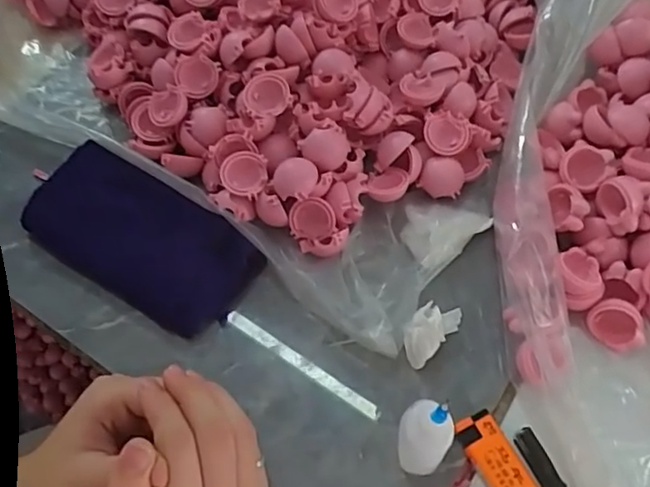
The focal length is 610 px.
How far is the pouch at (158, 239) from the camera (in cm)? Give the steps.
Edges: (42, 182), (231, 305)
Physical span ≈ 14.4 cm
Apparent span = √((231 - 42)² + (305 - 182)²) = 225 px
Distance = focal length × physical span / apparent span = 610 × 14.4 / 225 = 39.0 cm
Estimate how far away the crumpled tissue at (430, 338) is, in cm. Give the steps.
Edges: (458, 307), (408, 361)
Physical span ≈ 4.4 cm
Apparent span = √((458 - 408)² + (361 - 307)²) = 74 px
Distance = focal length × physical span / apparent span = 610 × 4.4 / 74 = 36.3 cm
